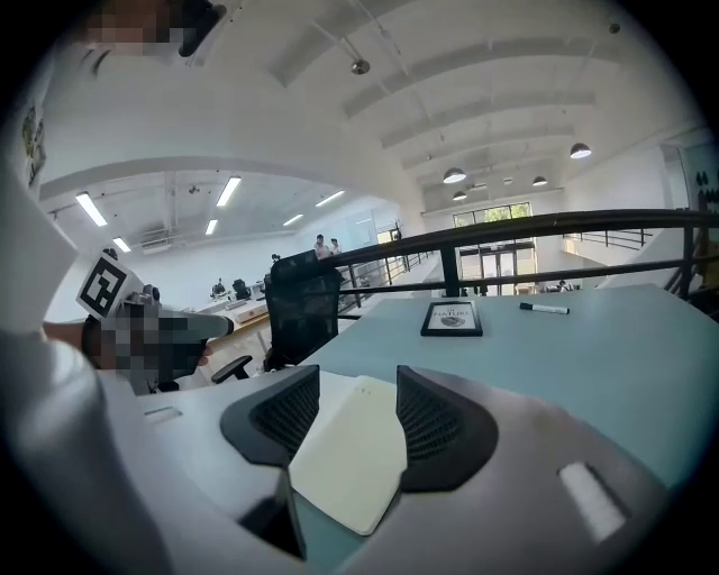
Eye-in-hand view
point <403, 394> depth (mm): 79
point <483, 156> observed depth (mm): 3468
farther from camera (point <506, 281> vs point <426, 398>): point <506, 281>
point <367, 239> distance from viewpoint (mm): 4986
